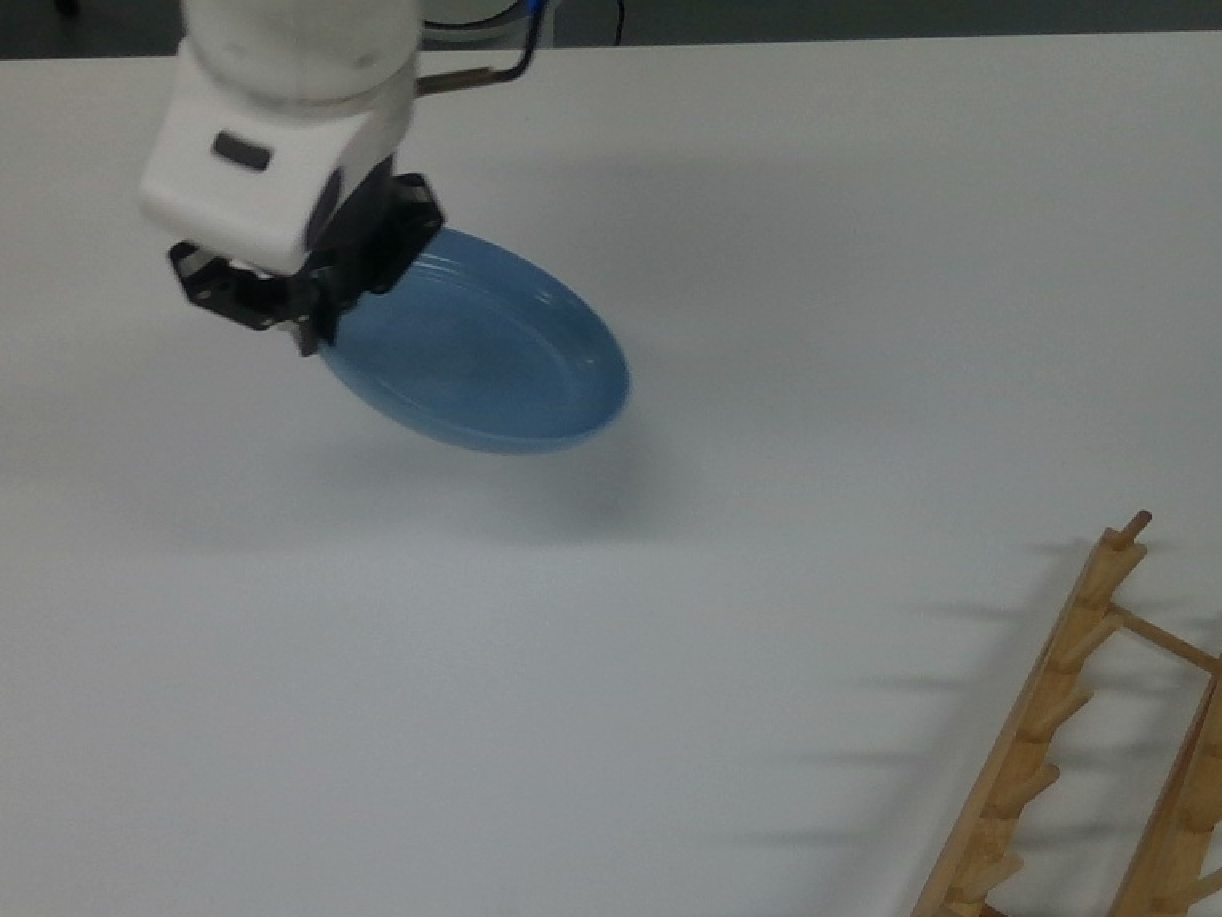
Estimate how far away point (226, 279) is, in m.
0.654
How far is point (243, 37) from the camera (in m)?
0.500
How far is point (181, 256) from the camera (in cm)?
64.8
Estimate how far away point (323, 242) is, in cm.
61.2
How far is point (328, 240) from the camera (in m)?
0.612
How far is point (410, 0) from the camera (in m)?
0.526
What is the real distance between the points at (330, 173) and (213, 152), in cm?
4.3
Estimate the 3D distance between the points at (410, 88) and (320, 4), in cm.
8.7
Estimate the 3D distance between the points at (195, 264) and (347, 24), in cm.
18.5
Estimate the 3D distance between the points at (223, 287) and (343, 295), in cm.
6.8
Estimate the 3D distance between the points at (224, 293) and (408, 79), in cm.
15.5
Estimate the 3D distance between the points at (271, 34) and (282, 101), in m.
0.030
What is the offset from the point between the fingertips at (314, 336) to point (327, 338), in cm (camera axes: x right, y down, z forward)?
0.9, 0.3, -1.1
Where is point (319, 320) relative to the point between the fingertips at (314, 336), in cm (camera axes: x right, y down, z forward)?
0.5, -0.6, -1.2
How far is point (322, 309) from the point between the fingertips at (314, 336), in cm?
2.9
